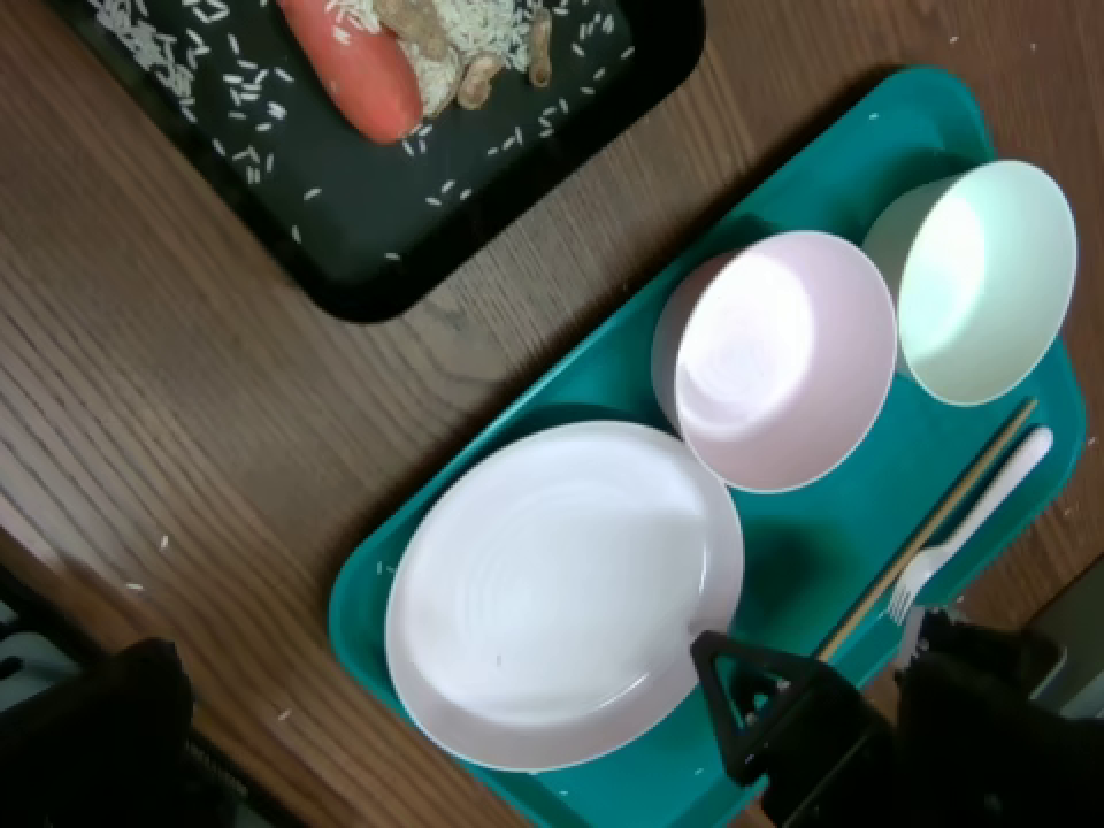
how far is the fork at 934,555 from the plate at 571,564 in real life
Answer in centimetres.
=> around 24.9 centimetres
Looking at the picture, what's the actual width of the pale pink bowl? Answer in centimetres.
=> around 11.6 centimetres
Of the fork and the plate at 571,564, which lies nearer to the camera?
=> the plate
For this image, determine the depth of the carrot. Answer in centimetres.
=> around 25.7 centimetres
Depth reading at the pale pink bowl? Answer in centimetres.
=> around 36.9 centimetres
